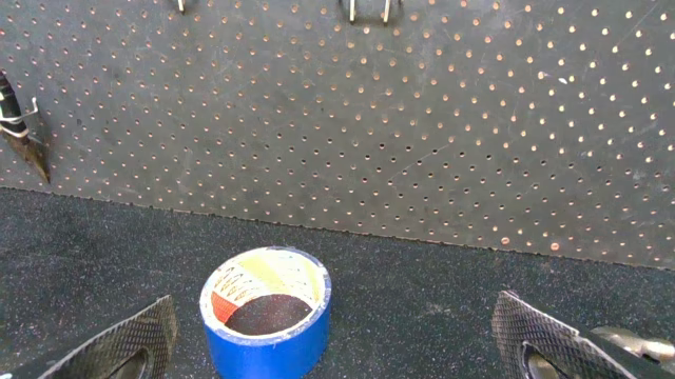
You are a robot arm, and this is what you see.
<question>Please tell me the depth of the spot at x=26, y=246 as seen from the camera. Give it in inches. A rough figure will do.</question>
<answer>roughly 13 inches</answer>
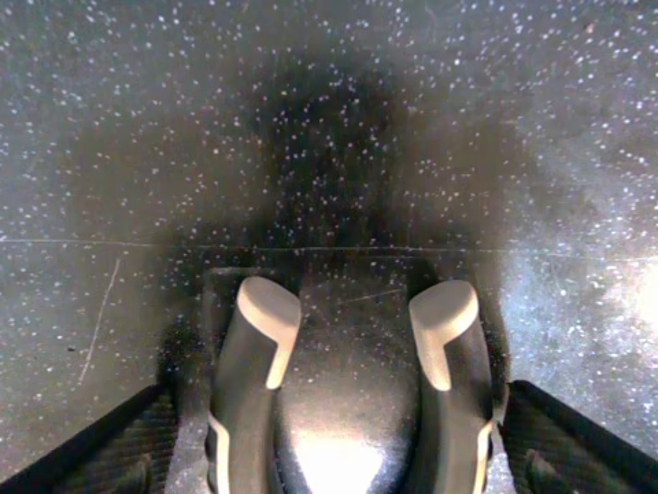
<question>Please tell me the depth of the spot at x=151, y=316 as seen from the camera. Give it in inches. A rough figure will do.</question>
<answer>roughly 4 inches</answer>
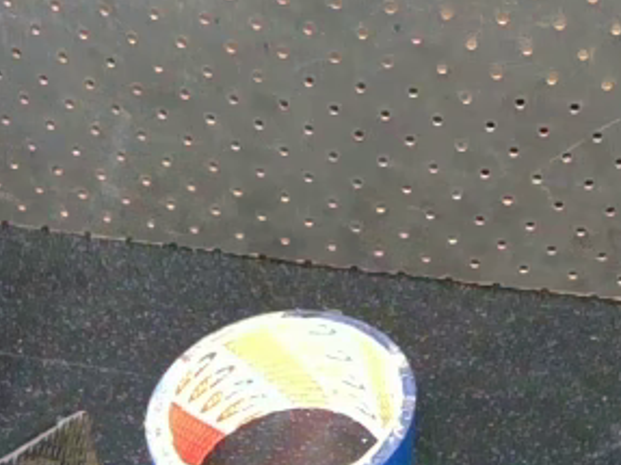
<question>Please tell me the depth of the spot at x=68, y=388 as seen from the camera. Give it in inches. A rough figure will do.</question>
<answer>roughly 13 inches</answer>
